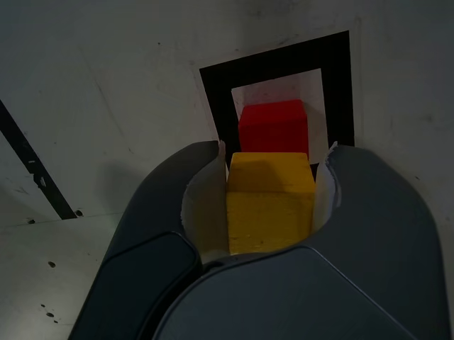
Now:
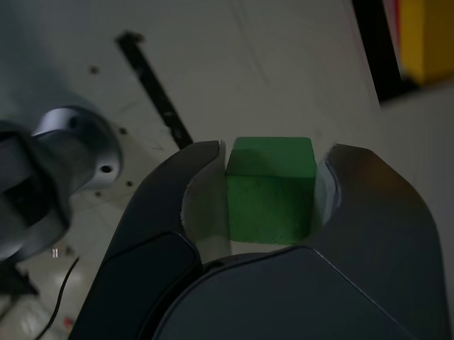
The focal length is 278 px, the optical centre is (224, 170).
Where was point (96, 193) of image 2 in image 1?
out of view
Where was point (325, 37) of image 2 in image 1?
[185, 122]
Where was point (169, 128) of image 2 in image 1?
[31, 175]
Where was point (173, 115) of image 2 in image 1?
[36, 163]
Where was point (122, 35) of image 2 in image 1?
out of view
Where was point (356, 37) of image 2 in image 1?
[212, 128]
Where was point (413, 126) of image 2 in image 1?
hidden
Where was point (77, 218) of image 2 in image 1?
out of view
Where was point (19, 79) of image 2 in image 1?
out of view
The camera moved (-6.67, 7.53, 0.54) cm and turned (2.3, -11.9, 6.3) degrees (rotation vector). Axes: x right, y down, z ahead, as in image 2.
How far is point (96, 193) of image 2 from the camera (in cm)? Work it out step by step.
Match in image 1: out of view, so can't triangulate
Depth by eye ≈ 36.8 cm
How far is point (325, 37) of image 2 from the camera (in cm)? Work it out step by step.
Match in image 1: (185, 122)
Lens distortion: small
With the camera's turn undone = (185, 122) rotated by (-2.3, 11.9, -6.3) degrees = (239, 135)
Disparity in y = 135 - 37 = 98 px
Pixels from centre = 135 - 170 = -35 px
Depth = (focal length * move down - pixels from centre * move ahead) / disparity = (278 * 7.53 - (-35) * 0.54) / 98 = (2093.34 - (-18.9)) / 98 = 2112.24 / 98 = 21.6 cm
